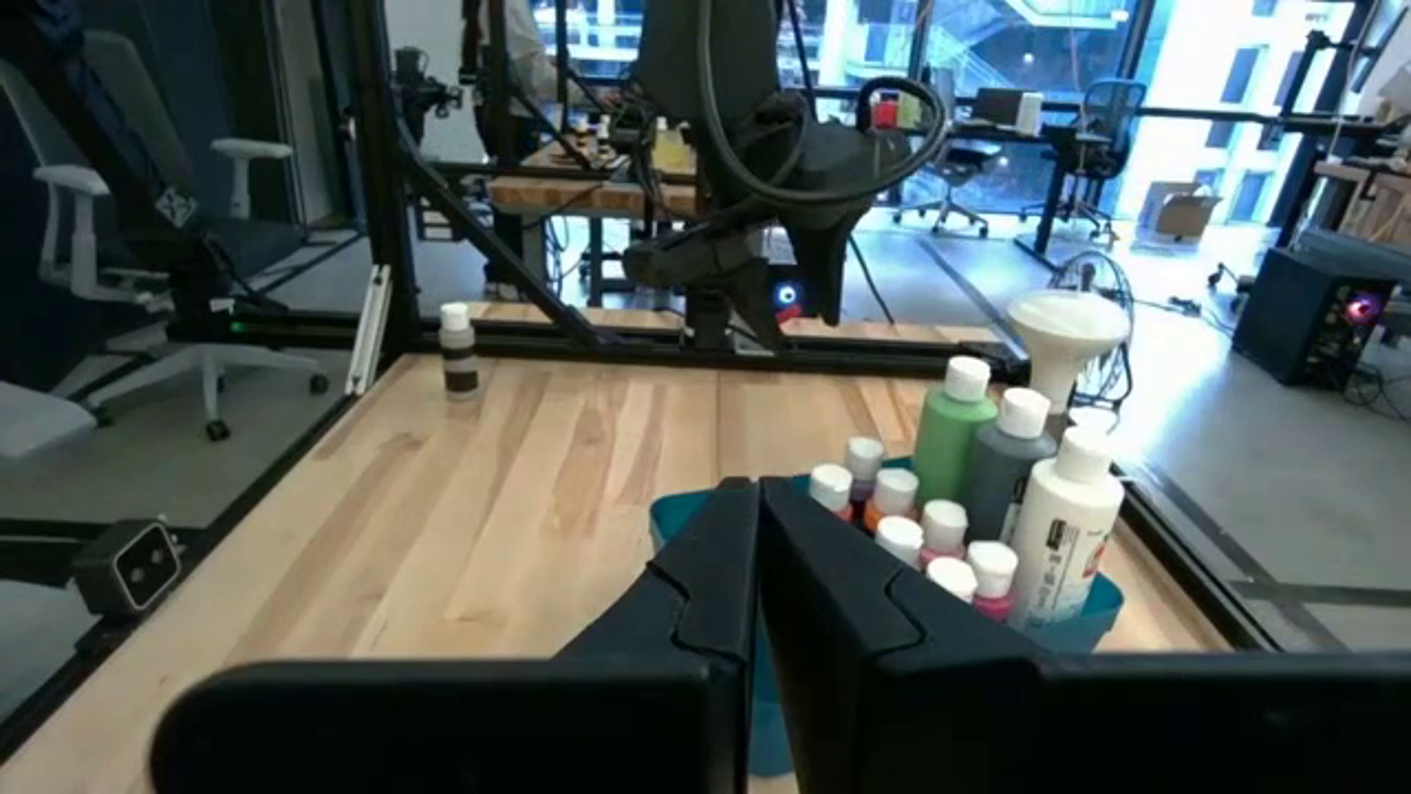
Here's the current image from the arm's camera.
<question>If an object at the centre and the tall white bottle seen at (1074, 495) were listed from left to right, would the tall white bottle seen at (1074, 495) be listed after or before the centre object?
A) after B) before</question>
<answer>A</answer>
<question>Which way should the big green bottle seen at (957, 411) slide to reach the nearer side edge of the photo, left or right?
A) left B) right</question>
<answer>B</answer>
